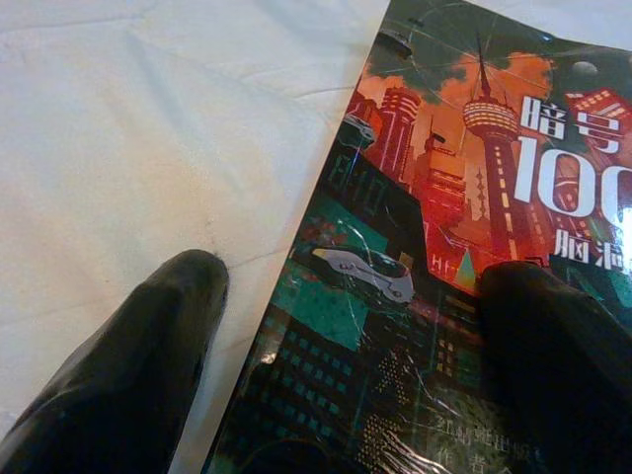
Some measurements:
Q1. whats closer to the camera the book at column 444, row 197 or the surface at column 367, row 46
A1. The book at column 444, row 197

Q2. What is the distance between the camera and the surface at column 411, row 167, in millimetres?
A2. About 119 millimetres

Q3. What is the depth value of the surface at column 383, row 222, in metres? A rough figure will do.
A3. About 0.11 metres

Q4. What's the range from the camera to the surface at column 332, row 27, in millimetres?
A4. About 147 millimetres

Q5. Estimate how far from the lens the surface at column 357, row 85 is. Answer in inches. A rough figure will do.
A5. About 5 inches

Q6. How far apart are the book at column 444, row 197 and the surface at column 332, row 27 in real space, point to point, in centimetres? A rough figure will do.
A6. About 8 centimetres

